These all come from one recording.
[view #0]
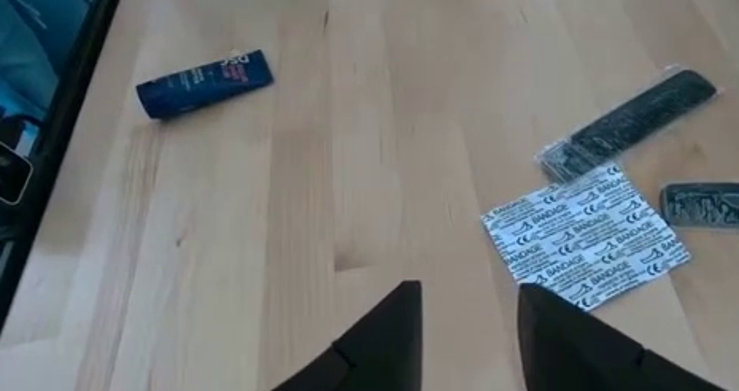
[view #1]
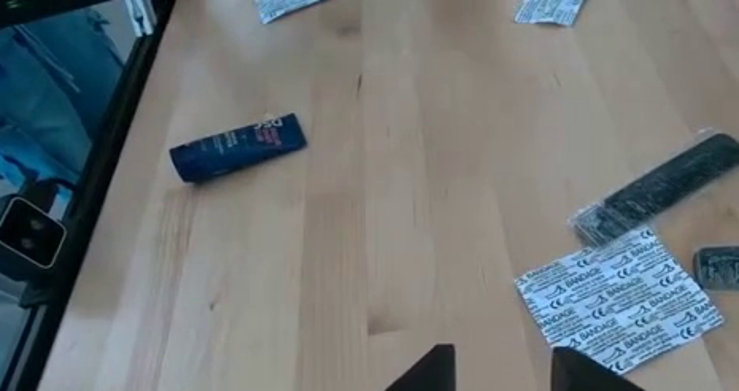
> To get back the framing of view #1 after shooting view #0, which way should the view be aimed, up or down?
up
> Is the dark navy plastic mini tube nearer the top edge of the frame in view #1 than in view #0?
no
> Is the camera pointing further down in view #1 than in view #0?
no
